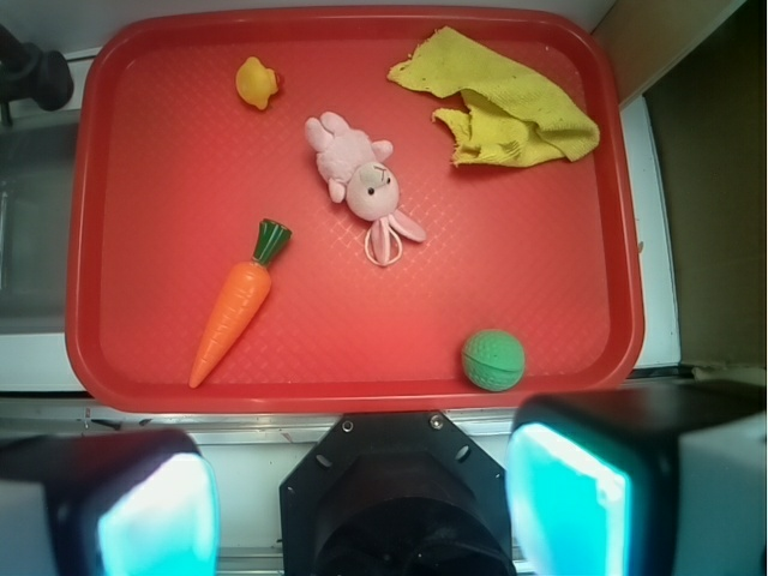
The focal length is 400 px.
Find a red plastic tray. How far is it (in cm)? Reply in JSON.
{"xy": [144, 179], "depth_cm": 29.3}
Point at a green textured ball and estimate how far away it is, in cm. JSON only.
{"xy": [493, 360], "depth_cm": 26.4}
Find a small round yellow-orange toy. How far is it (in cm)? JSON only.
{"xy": [256, 83], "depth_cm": 28.1}
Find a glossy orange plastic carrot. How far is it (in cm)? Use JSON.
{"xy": [233, 317], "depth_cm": 26.9}
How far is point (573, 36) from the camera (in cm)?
30.3
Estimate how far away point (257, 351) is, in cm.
28.7
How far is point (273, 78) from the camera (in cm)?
28.4
